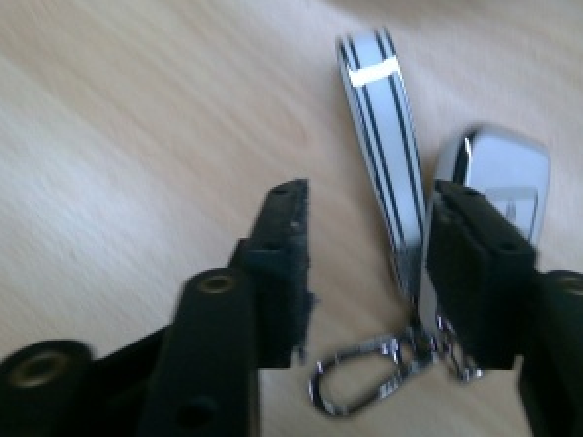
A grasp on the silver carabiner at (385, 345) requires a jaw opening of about 1.9 centimetres.
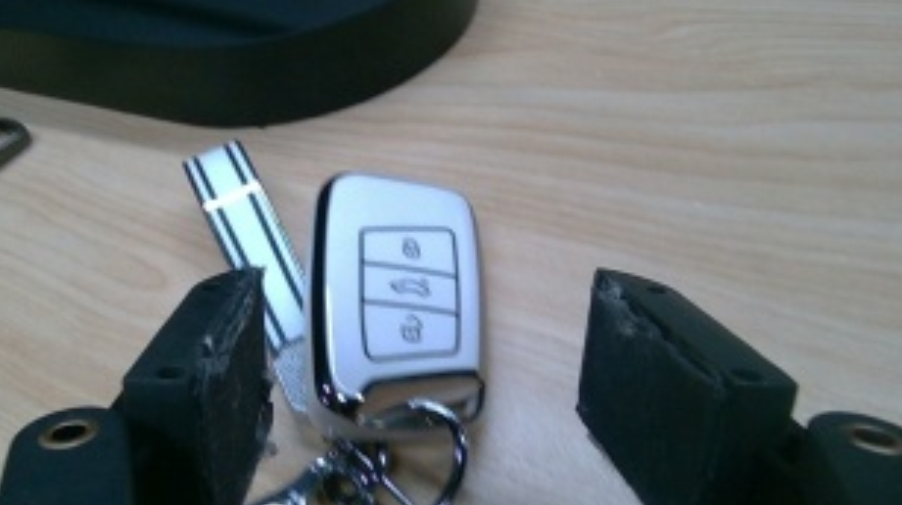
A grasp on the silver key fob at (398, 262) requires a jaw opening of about 3.6 centimetres.
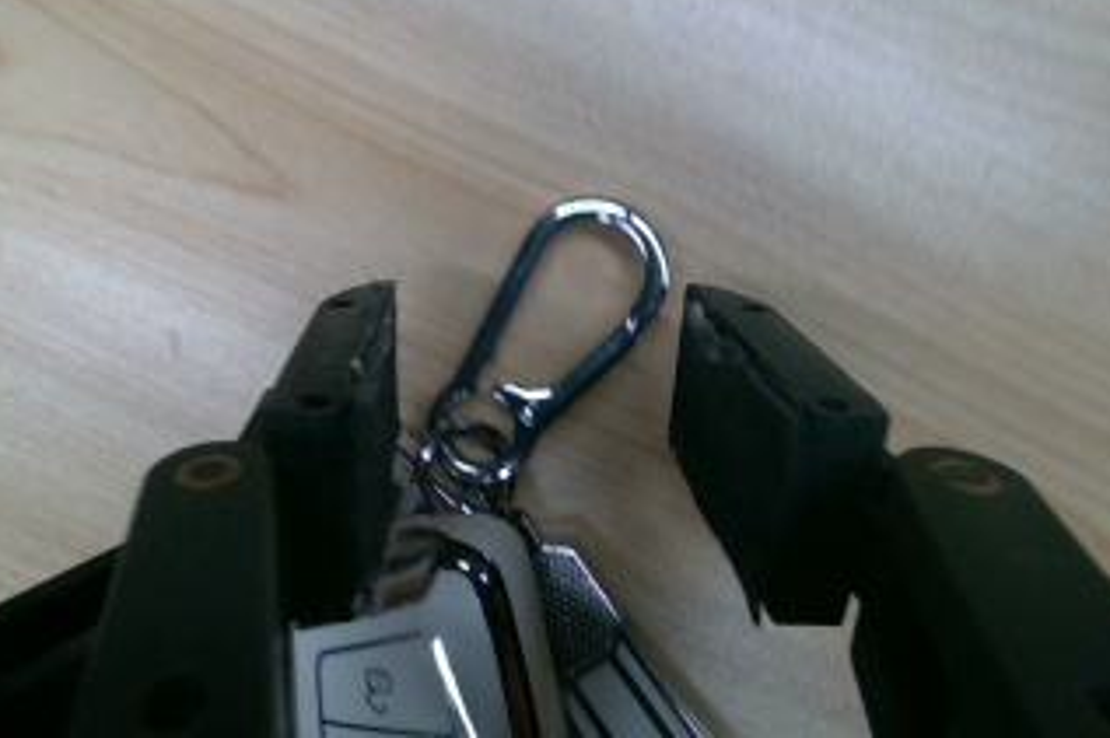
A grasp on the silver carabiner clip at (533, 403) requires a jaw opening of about 1.9 centimetres.
